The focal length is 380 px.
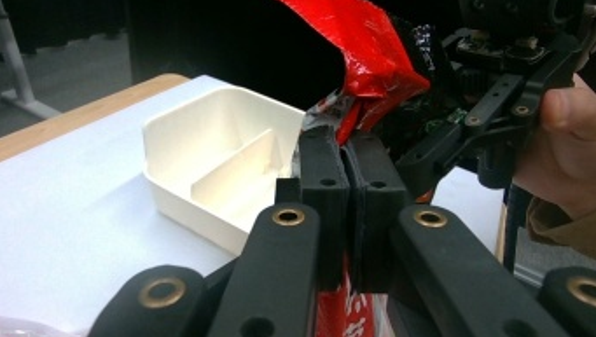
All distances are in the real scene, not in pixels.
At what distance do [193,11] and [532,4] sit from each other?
1418mm

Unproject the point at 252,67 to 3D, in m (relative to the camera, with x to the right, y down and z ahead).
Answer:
(-0.160, -0.359, 1.361)

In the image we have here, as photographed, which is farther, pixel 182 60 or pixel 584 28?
pixel 182 60

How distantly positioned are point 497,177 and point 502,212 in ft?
0.847

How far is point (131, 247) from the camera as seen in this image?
0.346 meters

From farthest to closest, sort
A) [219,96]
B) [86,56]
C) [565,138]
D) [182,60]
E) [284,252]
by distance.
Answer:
1. [86,56]
2. [182,60]
3. [219,96]
4. [565,138]
5. [284,252]

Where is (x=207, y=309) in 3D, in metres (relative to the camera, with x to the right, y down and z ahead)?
(-0.014, 0.023, 0.061)

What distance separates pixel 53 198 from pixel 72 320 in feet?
0.494

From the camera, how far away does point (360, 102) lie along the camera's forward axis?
4.12 inches

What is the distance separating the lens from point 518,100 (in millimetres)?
187

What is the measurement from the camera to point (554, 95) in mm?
184

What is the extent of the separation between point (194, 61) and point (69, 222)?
1.259 metres

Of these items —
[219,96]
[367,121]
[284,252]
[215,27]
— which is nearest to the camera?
[284,252]

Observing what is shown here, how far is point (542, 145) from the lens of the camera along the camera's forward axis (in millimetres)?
218

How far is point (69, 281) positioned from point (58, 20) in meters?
2.378

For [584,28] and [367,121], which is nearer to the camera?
[367,121]

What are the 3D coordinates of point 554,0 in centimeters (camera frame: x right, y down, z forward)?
(13.0, -8.5, 18.7)

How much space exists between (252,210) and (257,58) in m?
1.028

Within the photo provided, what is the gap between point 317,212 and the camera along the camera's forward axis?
8.3 cm

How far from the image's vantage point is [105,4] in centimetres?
236.8

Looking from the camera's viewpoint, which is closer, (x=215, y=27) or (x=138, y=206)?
(x=138, y=206)

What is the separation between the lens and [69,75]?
1.995 m

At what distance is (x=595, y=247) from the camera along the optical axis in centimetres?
24.8
